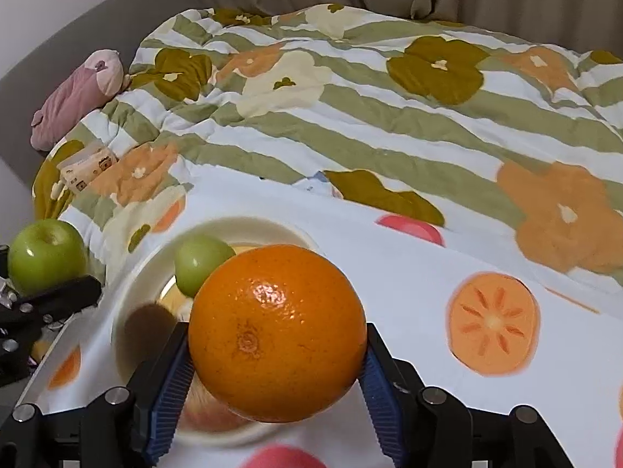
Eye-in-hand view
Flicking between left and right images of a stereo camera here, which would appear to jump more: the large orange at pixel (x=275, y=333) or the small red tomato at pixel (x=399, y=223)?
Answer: the large orange
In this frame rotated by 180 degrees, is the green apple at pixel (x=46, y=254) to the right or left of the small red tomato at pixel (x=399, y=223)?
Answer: right
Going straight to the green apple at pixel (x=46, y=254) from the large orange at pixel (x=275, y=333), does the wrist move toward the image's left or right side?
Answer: left
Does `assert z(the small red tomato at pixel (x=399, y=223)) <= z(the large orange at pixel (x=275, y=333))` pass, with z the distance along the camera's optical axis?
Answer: no
